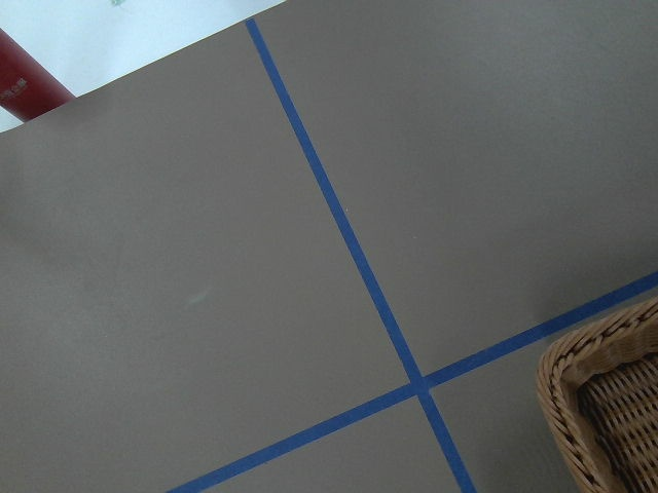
Q: Assess if the spot at pixel x=53, y=122 is at a larger distance from the camera than the spot at pixel x=412, y=384. (Y/N)
A: Y
Q: Less than 900 mm between the lens and the spot at pixel x=203, y=469? (Y/N)
A: Y
Q: What distance separates the spot at pixel x=388, y=98 from the camera? Give it in mm.
A: 450 mm.
Q: Which of the spot at pixel x=65, y=43 and the spot at pixel x=277, y=96 is the camera farther from?
A: Probably the spot at pixel x=65, y=43.
Q: Estimate the real-world distance between the spot at pixel x=388, y=98 and the spot at pixel x=65, y=43. Give it in mm.
A: 495 mm or so.
Q: Check whether the distance from the camera to the spot at pixel x=556, y=25 exceeds 280 mm. (Y/N)
A: Y
